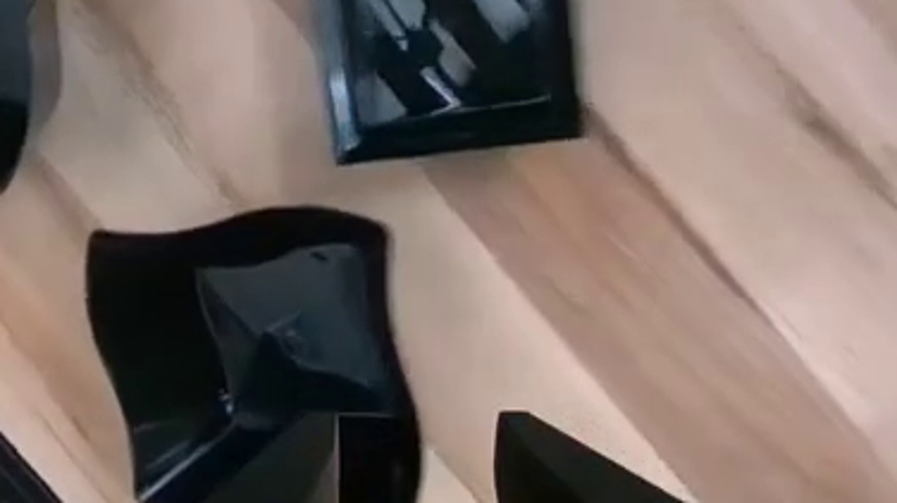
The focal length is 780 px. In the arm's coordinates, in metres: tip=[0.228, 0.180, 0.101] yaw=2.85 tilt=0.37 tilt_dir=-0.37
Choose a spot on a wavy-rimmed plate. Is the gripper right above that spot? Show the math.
Wavy-rimmed plate: pixel (251, 365)
Going straight down, the gripper lands at: (543, 256)
Error right in the image ~ -0.072 m
Error up in the image ~ -0.031 m
Image right, in the arm's axes = (cos(yaw), sin(yaw)) = (cos(2.85), sin(2.85)) = (-0.958, 0.287)
Image up, in the arm's axes = (-sin(yaw), cos(yaw)) = (-0.287, -0.958)
Move = error right * image right + error up * image up = -0.072 * (-0.958, 0.287) + (-0.031) * (-0.287, -0.958) = (0.078, 0.009) m
Target = tip + move = (0.228, 0.180) + (0.078, 0.009) = (0.306, 0.189) m
Distance to move = sqrt(0.078**2 + 0.009**2) = 0.079 m
Lined up (within 0.02 m)? 0.079 >= 0.02, so no
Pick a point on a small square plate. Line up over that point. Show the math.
Small square plate: pixel (444, 15)
Going straight down, the gripper lands at: (543, 256)
Error right in the image ~ -0.029 m
Error up in the image ~ 0.060 m
Image right, in the arm's axes = (cos(yaw), sin(yaw)) = (cos(2.85), sin(2.85)) = (-0.958, 0.287)
Image up, in the arm's axes = (-sin(yaw), cos(yaw)) = (-0.287, -0.958)
Move = error right * image right + error up * image up = -0.029 * (-0.958, 0.287) + 0.060 * (-0.287, -0.958) = (0.011, -0.066) m
Target = tip + move = (0.228, 0.180) + (0.011, -0.066) = (0.239, 0.114) m
Distance to move = sqrt(0.011**2 + (-0.066)**2) = 0.067 m
Lined up before the move (within 0.02 m)? 0.067 >= 0.02, so no
